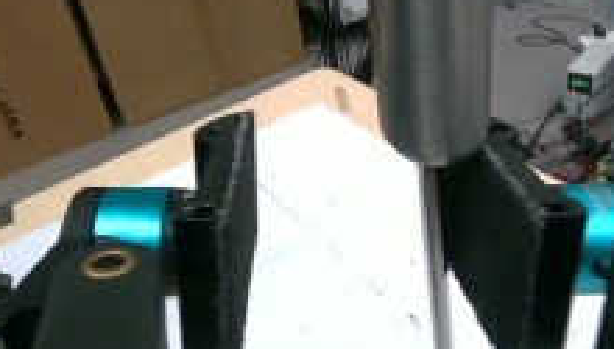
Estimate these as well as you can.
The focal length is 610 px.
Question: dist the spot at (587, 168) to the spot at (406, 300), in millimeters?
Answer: 1306 mm

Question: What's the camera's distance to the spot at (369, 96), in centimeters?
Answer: 73.9 cm

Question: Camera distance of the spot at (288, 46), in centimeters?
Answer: 232.0 cm

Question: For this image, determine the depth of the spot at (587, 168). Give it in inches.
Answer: 62.1 in

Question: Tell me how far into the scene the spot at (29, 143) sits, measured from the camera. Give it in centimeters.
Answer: 201.4 cm

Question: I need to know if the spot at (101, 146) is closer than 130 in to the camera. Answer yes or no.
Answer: yes

